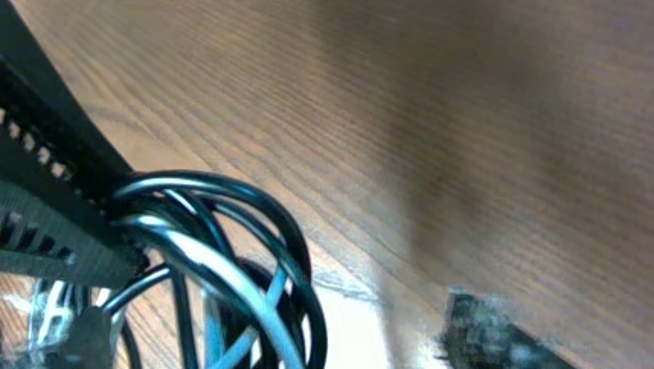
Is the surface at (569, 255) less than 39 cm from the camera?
Yes
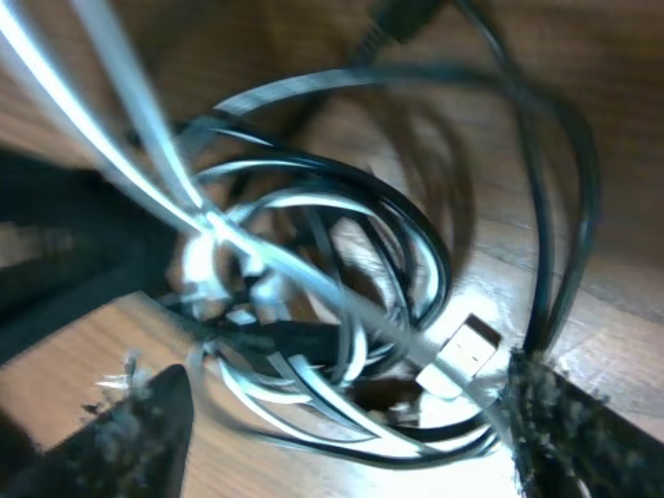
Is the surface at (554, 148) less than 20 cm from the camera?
Yes
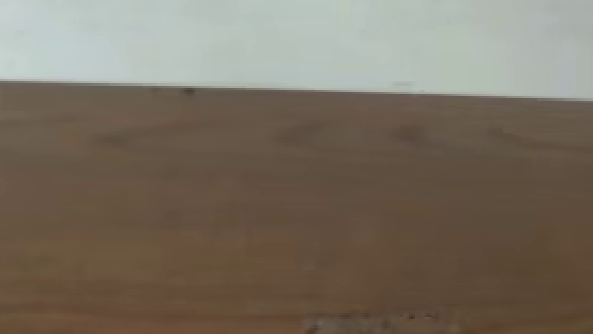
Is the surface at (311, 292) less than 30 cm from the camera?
No
